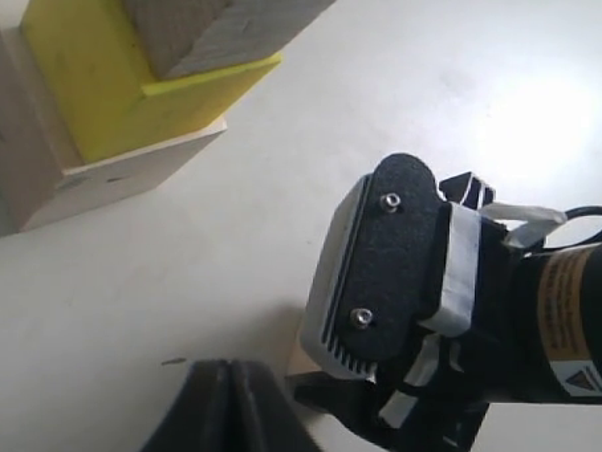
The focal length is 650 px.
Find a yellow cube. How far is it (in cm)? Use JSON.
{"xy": [114, 105], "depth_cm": 21.7}
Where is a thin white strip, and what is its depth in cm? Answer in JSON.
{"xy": [452, 318], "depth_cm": 23.0}
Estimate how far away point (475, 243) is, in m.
0.246
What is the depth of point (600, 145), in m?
0.580
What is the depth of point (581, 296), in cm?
22.2
